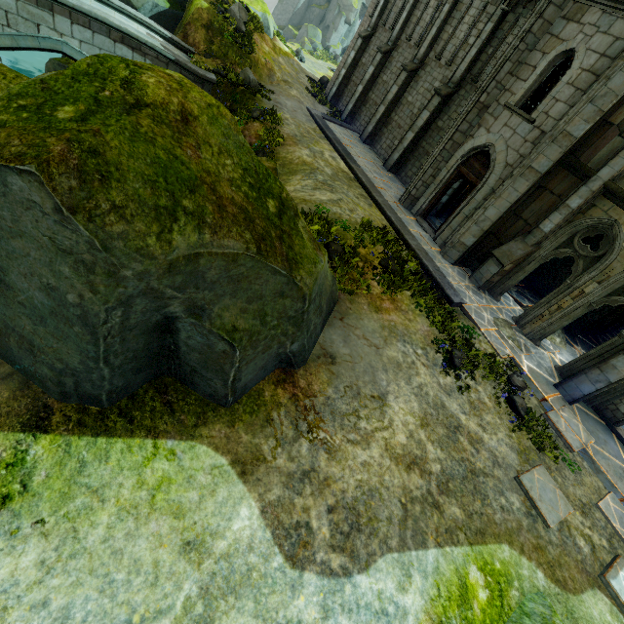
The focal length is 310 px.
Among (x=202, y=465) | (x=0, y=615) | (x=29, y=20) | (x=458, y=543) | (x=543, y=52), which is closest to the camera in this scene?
(x=0, y=615)

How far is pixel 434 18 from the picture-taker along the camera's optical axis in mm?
16891

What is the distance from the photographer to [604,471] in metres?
8.24

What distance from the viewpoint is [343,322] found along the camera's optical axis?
8.13 meters

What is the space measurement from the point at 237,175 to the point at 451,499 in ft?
23.4

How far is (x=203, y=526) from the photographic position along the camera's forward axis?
4.12 metres

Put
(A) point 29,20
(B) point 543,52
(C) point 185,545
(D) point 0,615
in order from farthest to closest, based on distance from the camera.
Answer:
(A) point 29,20, (B) point 543,52, (C) point 185,545, (D) point 0,615

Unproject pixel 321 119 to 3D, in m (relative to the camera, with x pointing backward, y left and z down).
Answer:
(-18.59, -0.55, -11.48)

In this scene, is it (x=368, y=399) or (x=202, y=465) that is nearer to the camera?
(x=202, y=465)

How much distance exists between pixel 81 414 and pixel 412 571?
5.53 meters

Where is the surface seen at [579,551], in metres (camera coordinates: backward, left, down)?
(-6.44, -5.53, 4.94)

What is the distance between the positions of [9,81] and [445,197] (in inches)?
619

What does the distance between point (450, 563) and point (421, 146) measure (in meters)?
18.2

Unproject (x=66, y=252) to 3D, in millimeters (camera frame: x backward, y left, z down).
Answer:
(-3402, 2674, -654)

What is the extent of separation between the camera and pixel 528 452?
7.78 m

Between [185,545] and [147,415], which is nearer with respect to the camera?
[185,545]

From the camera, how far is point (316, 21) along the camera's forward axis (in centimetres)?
5338

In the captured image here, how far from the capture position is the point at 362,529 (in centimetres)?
499

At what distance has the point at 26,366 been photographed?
4.23 meters

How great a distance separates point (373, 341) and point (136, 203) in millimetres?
6190

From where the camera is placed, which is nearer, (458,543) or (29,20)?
(458,543)

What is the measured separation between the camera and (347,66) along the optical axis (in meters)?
22.0

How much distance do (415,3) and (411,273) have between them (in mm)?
17813
